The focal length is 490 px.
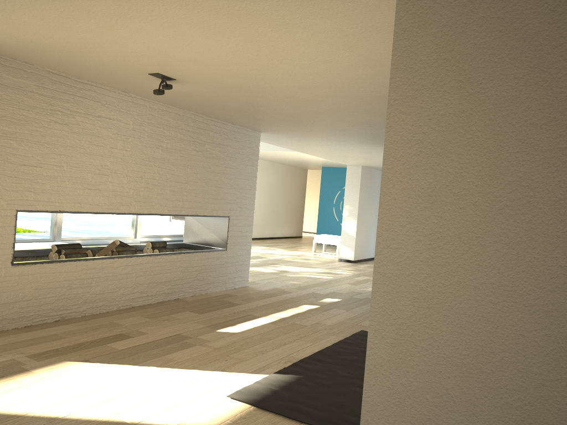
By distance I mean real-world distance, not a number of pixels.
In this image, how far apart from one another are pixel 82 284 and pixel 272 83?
7.51 feet

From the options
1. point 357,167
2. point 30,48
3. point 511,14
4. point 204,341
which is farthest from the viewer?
point 357,167

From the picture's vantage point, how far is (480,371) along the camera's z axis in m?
1.44

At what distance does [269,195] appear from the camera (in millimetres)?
13905

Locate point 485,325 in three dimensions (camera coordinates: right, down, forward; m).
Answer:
(0.59, 0.35, 1.44)

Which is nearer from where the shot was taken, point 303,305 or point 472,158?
point 472,158

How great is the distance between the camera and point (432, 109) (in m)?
1.54

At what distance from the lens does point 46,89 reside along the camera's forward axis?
12.1 feet

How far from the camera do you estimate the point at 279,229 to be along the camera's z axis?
14.5 m

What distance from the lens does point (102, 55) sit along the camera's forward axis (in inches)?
125

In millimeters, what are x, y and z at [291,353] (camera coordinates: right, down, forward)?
(59, 1080, 3603)

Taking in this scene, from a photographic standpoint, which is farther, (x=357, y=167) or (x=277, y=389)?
(x=357, y=167)

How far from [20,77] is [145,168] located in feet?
4.47

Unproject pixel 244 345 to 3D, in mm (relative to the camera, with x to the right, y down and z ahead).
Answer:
(-294, 1050, 3697)

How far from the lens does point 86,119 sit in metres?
4.01

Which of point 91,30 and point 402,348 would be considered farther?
point 91,30

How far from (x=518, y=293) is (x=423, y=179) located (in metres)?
0.43

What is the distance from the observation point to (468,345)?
146cm

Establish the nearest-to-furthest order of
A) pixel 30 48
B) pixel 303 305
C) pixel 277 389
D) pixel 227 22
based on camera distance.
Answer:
pixel 227 22, pixel 277 389, pixel 30 48, pixel 303 305

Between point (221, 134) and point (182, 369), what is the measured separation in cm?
307

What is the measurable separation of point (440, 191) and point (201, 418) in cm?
168

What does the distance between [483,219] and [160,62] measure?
8.16 feet

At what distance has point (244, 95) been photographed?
4058 mm
